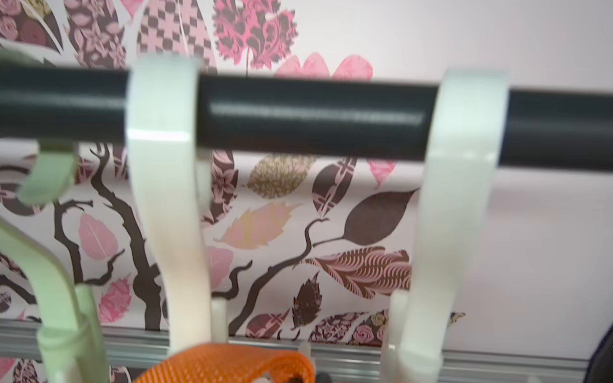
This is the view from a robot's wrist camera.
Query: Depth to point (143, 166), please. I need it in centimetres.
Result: 7.9
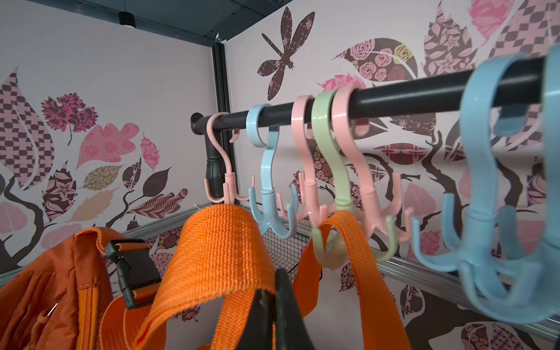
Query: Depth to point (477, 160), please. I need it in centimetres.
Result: 10.3
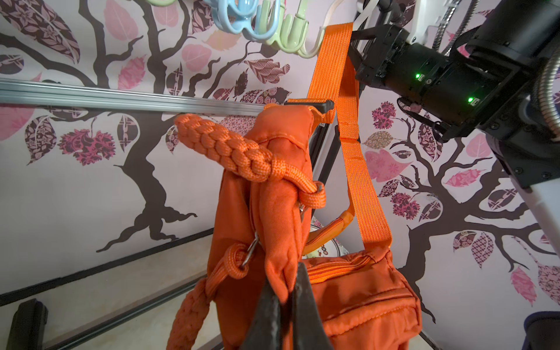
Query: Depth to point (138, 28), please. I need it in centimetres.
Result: 37.2
